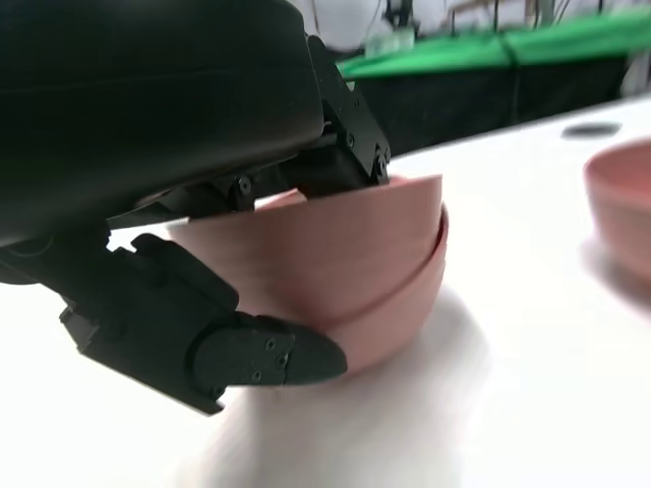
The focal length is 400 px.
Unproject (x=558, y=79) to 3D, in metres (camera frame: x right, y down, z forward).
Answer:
(0.480, -0.346, 0.841)

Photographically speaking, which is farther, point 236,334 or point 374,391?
point 374,391

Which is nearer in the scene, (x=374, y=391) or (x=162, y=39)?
(x=162, y=39)

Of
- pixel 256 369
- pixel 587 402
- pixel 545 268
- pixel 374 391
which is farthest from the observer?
pixel 545 268

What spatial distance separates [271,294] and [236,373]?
0.126 ft

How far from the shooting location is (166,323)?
0.295ft

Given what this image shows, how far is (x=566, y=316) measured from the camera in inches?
7.77

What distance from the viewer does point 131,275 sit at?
3.30 inches

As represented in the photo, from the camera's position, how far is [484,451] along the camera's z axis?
14.2cm

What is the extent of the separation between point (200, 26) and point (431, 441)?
0.149 meters

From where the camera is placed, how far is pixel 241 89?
7.5 cm

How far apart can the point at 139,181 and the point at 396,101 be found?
32.31 inches

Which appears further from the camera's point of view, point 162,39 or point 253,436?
point 253,436

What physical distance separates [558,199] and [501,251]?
98mm

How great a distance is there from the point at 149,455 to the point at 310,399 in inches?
2.88

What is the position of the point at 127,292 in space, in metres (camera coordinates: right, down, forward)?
(-0.042, 0.010, 0.084)

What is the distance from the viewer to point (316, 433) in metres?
0.164

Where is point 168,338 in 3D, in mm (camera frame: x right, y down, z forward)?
(-37, 21, 91)

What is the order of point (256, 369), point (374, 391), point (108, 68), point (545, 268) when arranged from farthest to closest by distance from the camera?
point (545, 268)
point (374, 391)
point (256, 369)
point (108, 68)

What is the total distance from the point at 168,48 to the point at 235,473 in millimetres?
151

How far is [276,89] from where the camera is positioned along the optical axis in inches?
3.16

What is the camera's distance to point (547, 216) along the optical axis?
0.299m

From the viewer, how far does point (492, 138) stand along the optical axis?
20.61 inches
